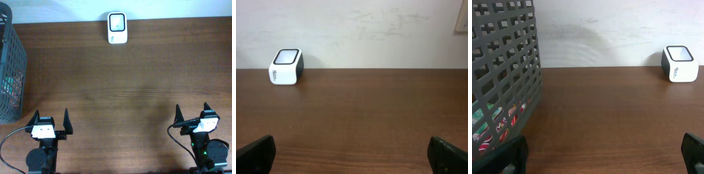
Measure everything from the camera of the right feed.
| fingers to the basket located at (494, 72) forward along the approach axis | 13.6 centimetres. |
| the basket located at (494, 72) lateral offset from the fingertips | Left 15.8 centimetres. |
